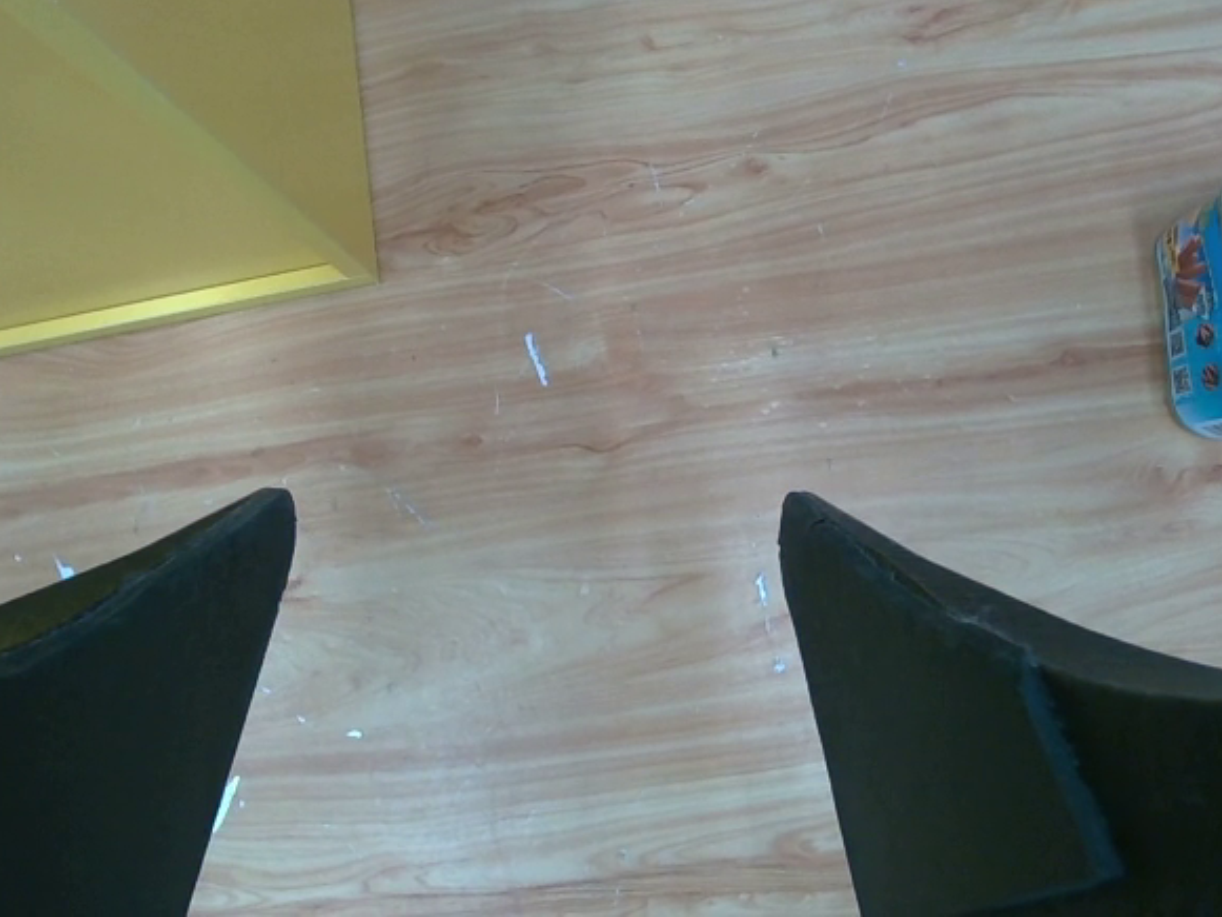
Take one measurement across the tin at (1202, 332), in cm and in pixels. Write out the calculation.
Actual size ~ 8.8 cm
Edge pixels: (1202, 209), (1202, 434)
Size in the image = 434 - 209 = 225 px
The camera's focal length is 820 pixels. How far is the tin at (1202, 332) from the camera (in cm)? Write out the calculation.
Distance = focal length * actual size / size in the image = 820 * 8.8 / 225 = 32.1 cm
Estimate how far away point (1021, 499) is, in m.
0.341
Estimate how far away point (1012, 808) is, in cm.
7.4
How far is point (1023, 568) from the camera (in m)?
0.336
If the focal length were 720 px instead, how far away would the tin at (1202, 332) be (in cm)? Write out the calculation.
Distance = focal length * actual size / size in the image = 720 * 8.8 / 225 = 28.2 cm
